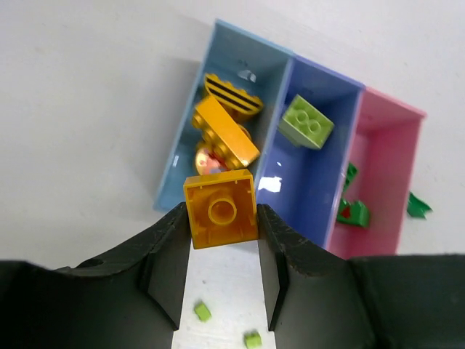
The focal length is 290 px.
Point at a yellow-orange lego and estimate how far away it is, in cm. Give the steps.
Location: (220, 199)
Edge pixels: (216, 173), (227, 243)
Apparent size = √((227 − 216)² + (243 − 173)²) = 71 px
Actual size ≈ 3.4 cm
Distance from the camera = focal length × actual size / apparent size = 290 × 3.4 / 71 = 13.9 cm
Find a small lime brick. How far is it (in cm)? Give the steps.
Location: (200, 309)
Edge pixels: (197, 303), (207, 320)
Apparent size = √((207 − 197)² + (320 − 303)²) = 20 px
Actual size ≈ 1.9 cm
Distance from the camera = focal length × actual size / apparent size = 290 × 1.9 / 20 = 27.6 cm
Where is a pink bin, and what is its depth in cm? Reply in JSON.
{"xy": [385, 139], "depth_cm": 32.0}
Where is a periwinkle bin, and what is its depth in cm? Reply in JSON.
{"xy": [236, 52], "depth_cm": 26.7}
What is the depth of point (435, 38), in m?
0.388
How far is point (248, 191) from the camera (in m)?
0.132
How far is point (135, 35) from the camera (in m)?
0.294
